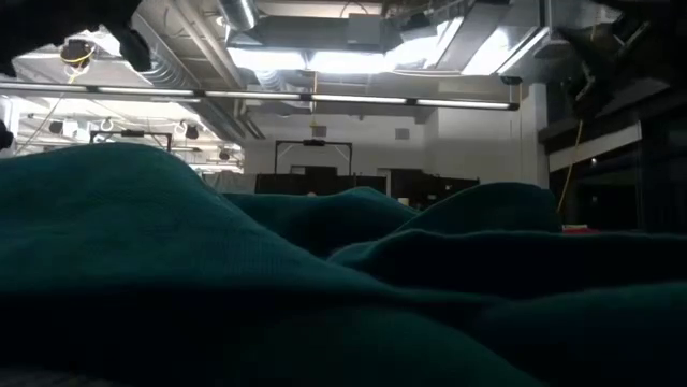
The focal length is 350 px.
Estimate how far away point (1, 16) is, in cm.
36.2
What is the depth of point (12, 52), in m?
0.391
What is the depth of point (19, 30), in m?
0.371
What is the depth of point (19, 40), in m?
0.379
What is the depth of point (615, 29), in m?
0.431
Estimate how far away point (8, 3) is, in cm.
36.0
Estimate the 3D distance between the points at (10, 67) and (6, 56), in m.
0.013
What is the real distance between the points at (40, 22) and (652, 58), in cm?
64.2
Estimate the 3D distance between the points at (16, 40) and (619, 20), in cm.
69.4
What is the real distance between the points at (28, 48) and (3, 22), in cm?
3.5
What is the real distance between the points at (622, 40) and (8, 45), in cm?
70.2
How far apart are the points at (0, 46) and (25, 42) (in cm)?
2.4
